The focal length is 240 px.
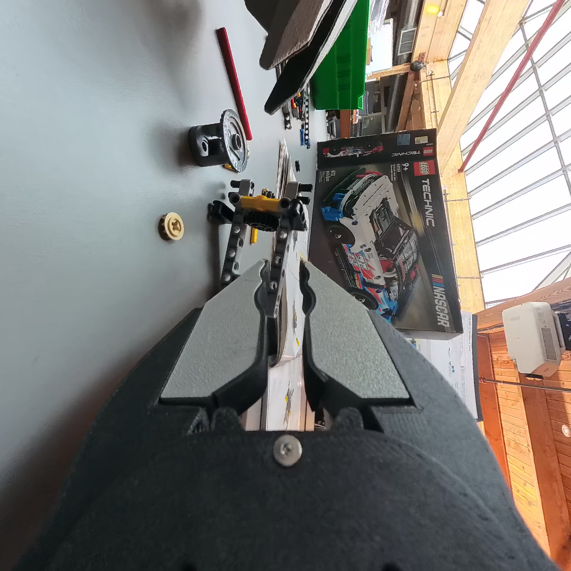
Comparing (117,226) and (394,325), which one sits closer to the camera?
(117,226)

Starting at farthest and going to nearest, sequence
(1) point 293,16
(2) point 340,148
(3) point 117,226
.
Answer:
(2) point 340,148 > (1) point 293,16 > (3) point 117,226

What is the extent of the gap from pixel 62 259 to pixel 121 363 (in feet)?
0.140

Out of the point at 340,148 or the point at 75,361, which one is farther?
the point at 340,148

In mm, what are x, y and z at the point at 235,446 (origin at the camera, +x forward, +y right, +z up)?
(50, -11, -34)

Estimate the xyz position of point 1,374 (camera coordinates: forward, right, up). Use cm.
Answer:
(5.9, -7.0, -2.2)

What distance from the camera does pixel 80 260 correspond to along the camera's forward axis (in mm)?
76

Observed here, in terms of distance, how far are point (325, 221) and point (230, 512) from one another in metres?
0.525

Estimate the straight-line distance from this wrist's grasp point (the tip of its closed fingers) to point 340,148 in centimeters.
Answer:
53.8

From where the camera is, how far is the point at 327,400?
7.1 cm

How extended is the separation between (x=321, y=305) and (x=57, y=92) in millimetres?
107

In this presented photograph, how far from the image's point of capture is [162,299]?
4.35 inches

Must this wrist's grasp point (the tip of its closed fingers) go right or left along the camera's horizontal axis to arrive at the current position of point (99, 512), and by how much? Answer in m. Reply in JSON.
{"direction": "left", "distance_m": 0.032}

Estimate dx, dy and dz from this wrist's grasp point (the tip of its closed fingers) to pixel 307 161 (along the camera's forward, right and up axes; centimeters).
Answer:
(31.2, 4.3, 22.7)

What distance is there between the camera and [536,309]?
2.452 meters

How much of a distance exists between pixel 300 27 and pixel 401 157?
51.7 centimetres

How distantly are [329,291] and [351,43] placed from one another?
53.3cm

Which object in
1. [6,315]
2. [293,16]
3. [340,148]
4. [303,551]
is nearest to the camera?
[303,551]

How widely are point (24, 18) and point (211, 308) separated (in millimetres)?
94

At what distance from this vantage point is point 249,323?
0.289 ft

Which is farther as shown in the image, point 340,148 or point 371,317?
point 340,148

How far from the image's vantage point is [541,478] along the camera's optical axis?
3147 mm

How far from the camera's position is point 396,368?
7.2 centimetres

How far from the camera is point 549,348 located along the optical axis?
2.360 metres

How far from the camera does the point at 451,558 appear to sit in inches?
1.47

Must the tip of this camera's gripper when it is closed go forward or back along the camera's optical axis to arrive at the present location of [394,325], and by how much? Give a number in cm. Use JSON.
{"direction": "forward", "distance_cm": 26.0}

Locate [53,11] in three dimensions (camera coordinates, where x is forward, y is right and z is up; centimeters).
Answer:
(6.8, -6.6, 7.8)
